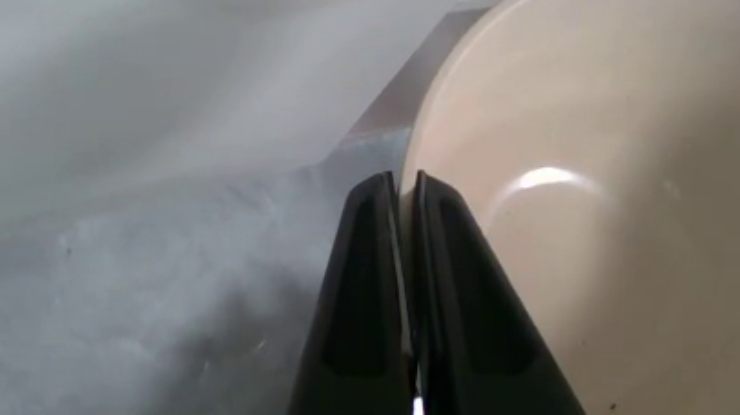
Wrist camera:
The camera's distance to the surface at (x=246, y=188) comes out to 73 centimeters.
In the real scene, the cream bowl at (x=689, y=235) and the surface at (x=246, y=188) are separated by 61 centimeters, point to point.
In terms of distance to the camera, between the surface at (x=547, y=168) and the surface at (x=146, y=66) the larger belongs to the surface at (x=146, y=66).
